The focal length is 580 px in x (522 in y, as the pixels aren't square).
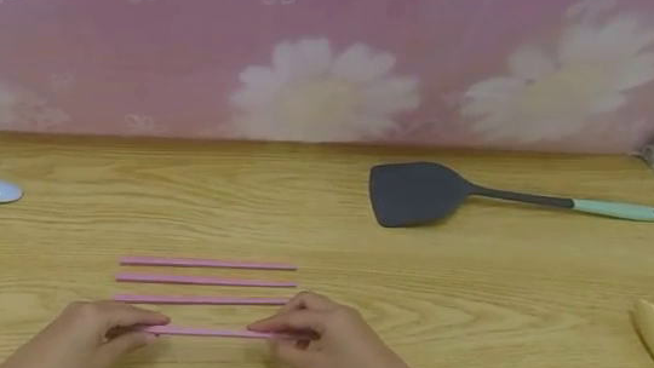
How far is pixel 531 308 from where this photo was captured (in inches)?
23.52

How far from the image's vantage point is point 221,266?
1.806 ft

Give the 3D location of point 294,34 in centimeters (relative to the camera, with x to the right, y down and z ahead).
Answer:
(-2.9, -14.6, 52.6)

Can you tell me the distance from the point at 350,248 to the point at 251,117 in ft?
0.594

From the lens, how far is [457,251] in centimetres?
62.6

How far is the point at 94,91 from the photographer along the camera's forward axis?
0.543 meters

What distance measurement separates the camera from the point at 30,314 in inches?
18.62

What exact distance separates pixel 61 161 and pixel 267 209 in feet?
0.781

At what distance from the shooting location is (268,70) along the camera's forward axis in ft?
1.834

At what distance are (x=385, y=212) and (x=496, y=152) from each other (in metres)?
0.196

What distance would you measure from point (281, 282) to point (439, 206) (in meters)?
0.202

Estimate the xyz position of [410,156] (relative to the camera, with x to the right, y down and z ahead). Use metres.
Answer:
(0.094, -0.036, 0.725)

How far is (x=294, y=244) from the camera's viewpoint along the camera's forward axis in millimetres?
588

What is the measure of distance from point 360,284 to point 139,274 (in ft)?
0.691

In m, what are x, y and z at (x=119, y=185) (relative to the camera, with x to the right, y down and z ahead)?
(-0.221, 0.001, 0.598)

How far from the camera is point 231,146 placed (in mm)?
676

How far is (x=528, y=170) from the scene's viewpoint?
73.7cm
